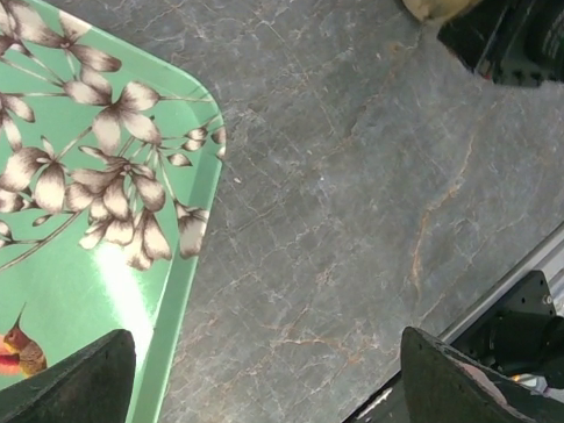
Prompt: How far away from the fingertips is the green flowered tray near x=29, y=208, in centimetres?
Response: Roughly 22.1 cm.

